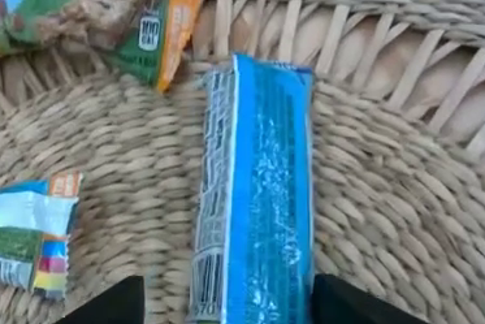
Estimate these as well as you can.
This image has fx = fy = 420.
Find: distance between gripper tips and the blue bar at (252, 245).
Approx. 1.5 cm
